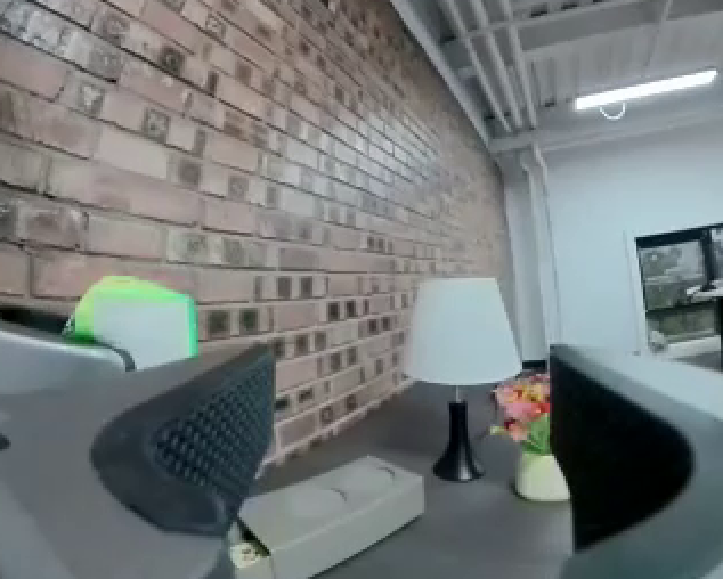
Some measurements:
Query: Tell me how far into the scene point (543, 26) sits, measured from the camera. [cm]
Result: 170 centimeters
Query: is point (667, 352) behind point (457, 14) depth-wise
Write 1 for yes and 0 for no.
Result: 1
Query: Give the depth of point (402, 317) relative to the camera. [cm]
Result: 122 centimeters
